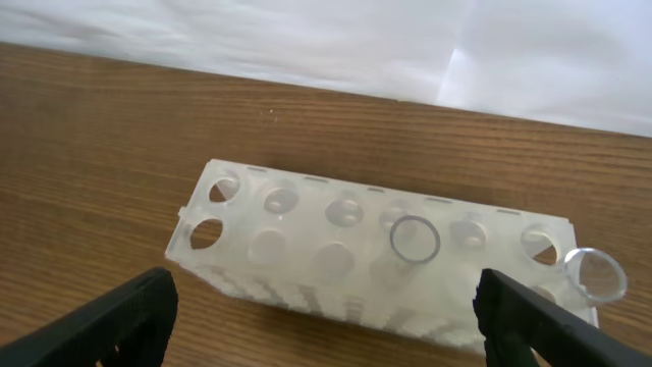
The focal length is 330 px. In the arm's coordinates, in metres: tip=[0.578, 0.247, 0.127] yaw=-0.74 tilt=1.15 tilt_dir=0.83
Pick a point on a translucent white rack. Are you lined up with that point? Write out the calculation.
Translucent white rack: pixel (351, 253)
Where the gripper would land if it went straight down: (339, 341)
Gap right in the image ≈ 0.008 m
Gap up in the image ≈ 0.027 m
Image right, in the arm's axes = (cos(yaw), sin(yaw)) = (cos(-0.74), sin(-0.74)) = (0.738, -0.674)
Image up, in the arm's axes = (-sin(yaw), cos(yaw)) = (0.674, 0.738)
Move = gap right × image right + gap up × image up = 0.008 × (0.738, -0.674) + 0.027 × (0.674, 0.738) = (0.024, 0.015) m
New position = tip + move = (0.578, 0.247) + (0.024, 0.015) = (0.602, 0.262) m
Length of the move = √(0.024² + 0.015²) = 0.028 m
Lined up (within 0.02 m)? 0.028 ≥ 0.02, so no
